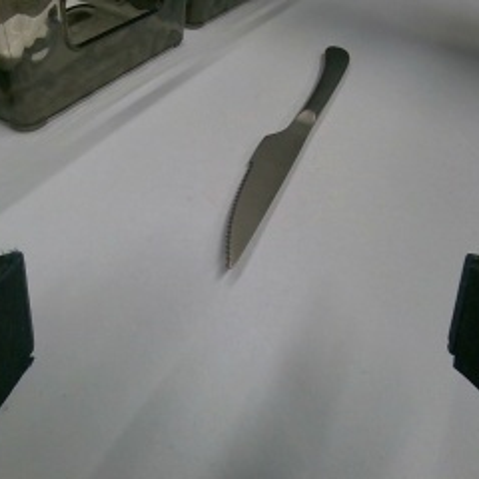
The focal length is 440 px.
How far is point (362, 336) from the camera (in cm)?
16.2
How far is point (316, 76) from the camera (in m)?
0.293
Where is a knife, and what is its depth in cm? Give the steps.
Location: (276, 154)
Endpoints: (260, 145), (294, 163)
Span in the image = √((294 - 260)² + (163 - 145)²) = 38 px
Physical span ≈ 2.1 cm
Depth = focal length × physical span / span in the image = 440 × 2.1 / 38 = 24.3 cm
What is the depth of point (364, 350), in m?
0.159
